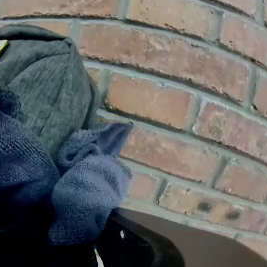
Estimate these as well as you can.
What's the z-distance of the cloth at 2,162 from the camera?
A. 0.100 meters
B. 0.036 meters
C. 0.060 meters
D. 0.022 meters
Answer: C
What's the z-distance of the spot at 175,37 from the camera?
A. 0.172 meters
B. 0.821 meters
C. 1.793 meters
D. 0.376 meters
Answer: A
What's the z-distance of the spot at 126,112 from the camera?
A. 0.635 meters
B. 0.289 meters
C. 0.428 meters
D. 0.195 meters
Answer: D
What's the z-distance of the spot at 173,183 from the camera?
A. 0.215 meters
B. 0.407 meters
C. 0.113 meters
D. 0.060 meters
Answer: A
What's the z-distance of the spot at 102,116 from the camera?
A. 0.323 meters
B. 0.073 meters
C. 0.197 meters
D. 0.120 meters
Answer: C
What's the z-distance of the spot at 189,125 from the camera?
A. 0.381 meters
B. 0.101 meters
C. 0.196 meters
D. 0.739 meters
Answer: C
